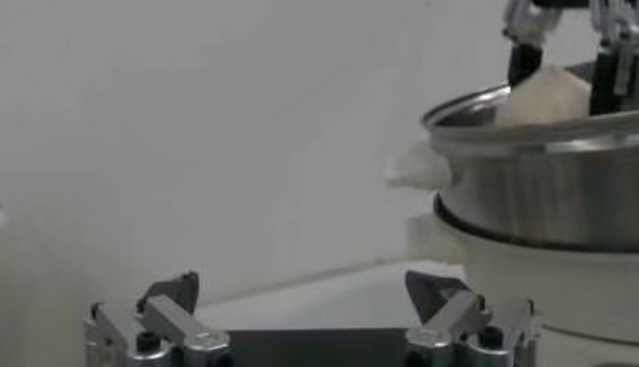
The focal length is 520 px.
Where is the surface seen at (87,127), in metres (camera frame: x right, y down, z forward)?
(-0.322, -0.077, 0.686)

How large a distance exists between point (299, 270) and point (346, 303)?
117mm

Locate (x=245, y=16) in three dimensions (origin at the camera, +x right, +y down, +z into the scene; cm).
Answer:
(-9.7, -21.7, 65.7)

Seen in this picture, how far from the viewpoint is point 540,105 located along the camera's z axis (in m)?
0.354

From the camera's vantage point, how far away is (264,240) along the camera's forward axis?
28.59 inches

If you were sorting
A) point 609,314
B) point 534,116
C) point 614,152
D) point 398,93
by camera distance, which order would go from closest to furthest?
1. point 614,152
2. point 609,314
3. point 534,116
4. point 398,93

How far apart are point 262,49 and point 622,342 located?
0.510 metres

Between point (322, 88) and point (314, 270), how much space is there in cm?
25.4

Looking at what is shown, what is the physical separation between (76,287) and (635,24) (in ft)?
2.403

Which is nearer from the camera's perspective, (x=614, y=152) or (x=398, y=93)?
(x=614, y=152)

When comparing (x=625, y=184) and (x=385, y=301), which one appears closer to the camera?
(x=625, y=184)

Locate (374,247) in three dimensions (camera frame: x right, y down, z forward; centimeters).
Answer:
(7.4, 8.8, 73.0)

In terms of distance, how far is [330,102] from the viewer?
0.684 m

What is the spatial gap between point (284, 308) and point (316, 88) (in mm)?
286

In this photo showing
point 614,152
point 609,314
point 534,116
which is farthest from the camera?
point 534,116

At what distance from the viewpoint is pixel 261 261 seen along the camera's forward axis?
733 millimetres

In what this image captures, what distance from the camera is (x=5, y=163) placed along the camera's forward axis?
2.280 ft

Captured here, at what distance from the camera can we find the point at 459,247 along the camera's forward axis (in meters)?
0.380

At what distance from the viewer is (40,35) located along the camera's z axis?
658mm

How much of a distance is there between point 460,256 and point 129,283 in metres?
0.526

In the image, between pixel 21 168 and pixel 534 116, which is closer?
pixel 534 116

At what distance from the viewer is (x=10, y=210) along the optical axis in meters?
0.709

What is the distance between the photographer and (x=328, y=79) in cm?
67.7
